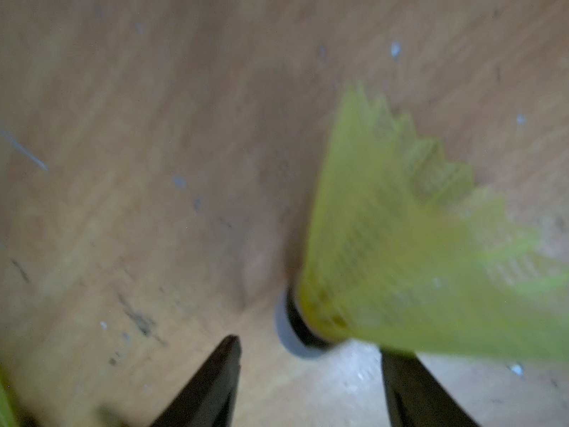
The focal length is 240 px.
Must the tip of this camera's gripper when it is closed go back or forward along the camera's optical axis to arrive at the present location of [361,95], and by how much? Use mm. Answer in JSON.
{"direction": "back", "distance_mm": 19}

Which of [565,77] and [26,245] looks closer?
[565,77]

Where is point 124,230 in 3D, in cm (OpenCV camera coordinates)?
(-7.3, 0.7, 11.6)

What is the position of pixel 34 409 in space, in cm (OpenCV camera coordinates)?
(-16.3, 11.9, 16.9)

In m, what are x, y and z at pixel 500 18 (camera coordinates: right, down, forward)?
(0.061, -0.051, 0.063)

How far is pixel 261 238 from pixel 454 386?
93mm

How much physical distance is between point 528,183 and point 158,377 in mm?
180

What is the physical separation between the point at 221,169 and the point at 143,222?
46mm

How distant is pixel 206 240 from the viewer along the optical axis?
105 millimetres

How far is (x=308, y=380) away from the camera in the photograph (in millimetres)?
107

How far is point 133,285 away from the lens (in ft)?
0.40

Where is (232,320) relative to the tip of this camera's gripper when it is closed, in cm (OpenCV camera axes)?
(-3.1, -0.5, 1.6)

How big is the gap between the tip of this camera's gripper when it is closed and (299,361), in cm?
1.5

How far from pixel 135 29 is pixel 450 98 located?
0.11 metres

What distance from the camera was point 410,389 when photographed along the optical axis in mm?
72

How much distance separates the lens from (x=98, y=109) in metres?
0.10

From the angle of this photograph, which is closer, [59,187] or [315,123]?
[315,123]

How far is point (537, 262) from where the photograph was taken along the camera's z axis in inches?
2.78

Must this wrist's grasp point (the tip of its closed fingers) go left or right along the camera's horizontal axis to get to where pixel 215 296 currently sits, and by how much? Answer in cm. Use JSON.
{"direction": "left", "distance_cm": 3.8}

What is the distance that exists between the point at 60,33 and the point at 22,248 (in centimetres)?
10.3

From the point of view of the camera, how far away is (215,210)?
3.96 inches

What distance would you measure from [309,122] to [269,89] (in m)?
0.02

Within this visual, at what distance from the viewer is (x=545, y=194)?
6.8 centimetres

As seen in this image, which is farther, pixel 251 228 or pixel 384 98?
pixel 251 228

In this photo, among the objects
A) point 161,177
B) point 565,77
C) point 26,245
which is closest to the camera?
point 565,77

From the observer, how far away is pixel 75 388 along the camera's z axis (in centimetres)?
15.3

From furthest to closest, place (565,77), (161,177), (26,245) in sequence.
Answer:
(26,245) → (161,177) → (565,77)
